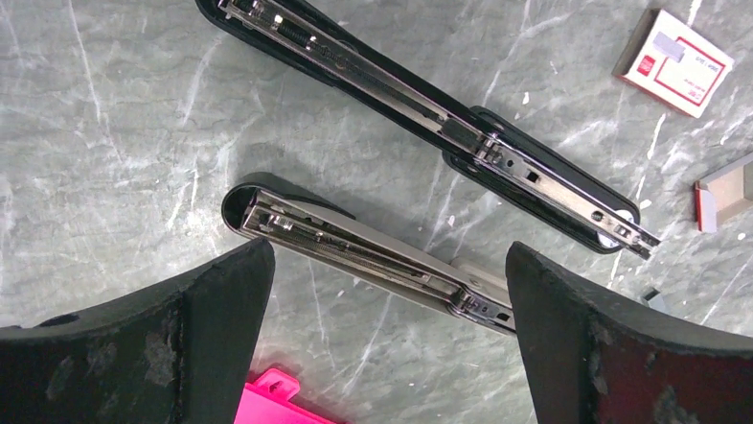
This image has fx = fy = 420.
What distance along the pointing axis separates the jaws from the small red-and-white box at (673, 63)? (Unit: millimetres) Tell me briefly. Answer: About 129 mm, forward only.
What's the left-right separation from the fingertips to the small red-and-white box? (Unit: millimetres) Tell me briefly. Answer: Estimate: 159 mm to the right.
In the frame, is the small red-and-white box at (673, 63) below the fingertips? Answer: No.
